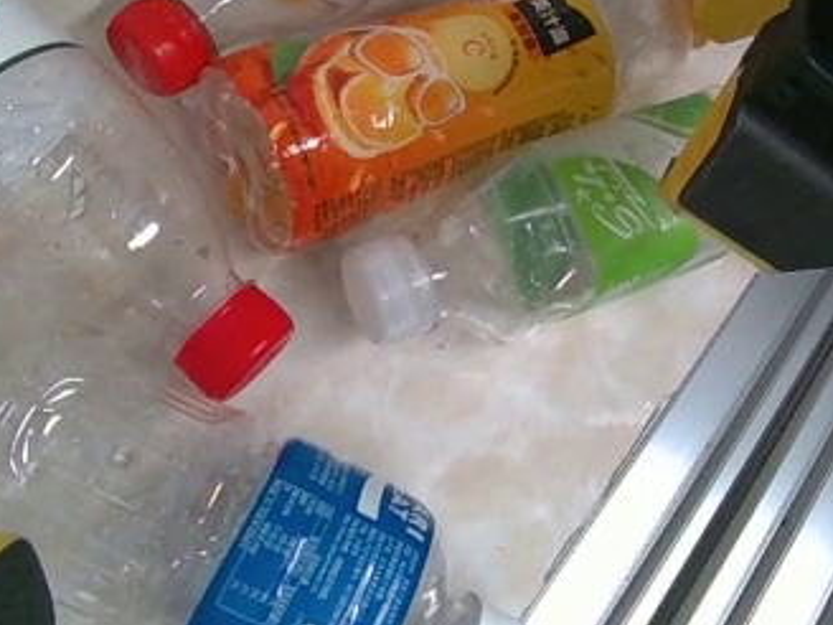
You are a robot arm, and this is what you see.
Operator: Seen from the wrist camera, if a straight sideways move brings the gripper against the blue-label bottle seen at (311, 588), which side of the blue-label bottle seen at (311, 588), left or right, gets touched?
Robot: right
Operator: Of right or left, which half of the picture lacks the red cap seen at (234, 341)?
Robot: right
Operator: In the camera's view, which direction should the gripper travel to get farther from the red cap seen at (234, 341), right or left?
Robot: right
